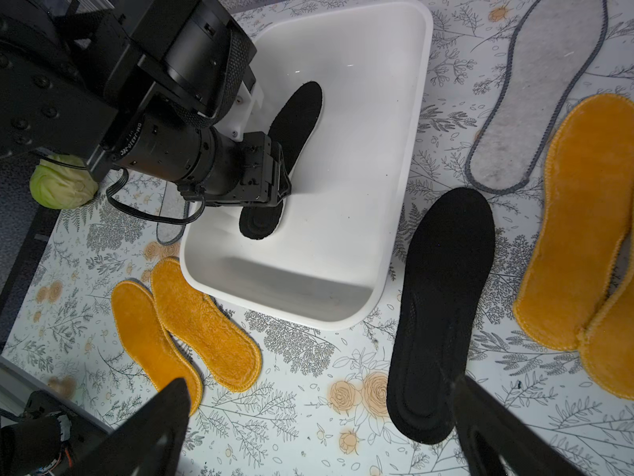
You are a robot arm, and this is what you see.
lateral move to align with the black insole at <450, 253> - right 13.7 centimetres
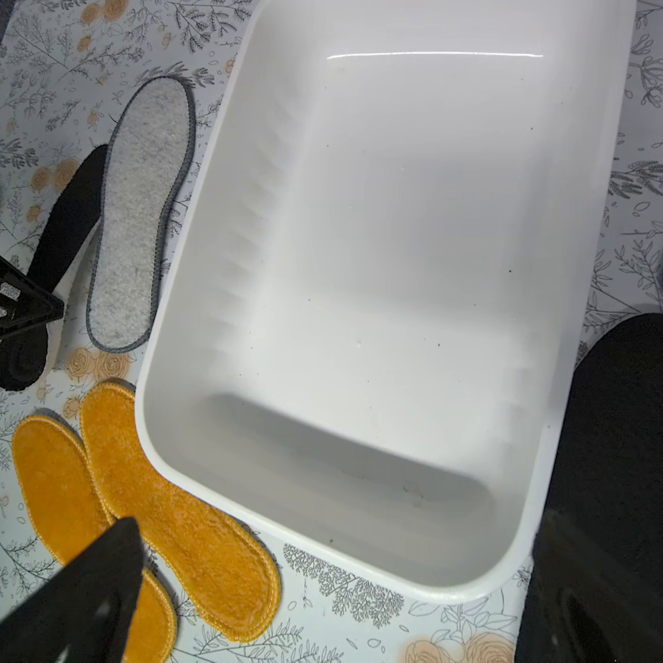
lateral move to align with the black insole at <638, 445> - right 17.4 centimetres
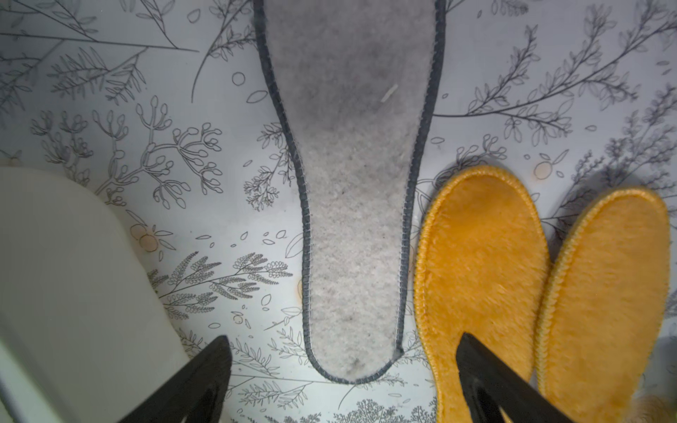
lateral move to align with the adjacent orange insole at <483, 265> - right 7.6 centimetres
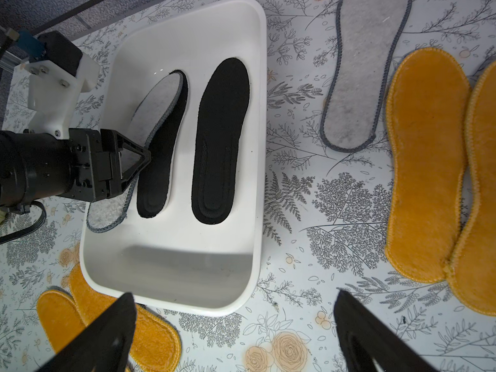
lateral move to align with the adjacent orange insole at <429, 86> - right 21.5 centimetres
